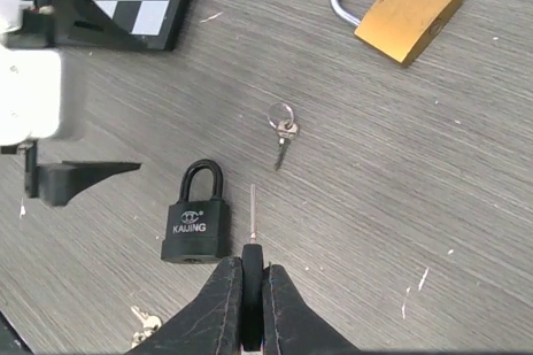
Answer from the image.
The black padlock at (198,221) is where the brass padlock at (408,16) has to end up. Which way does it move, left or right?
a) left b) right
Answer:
a
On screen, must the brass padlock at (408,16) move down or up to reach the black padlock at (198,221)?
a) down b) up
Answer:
a
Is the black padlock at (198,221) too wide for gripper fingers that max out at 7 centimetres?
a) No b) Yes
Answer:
a
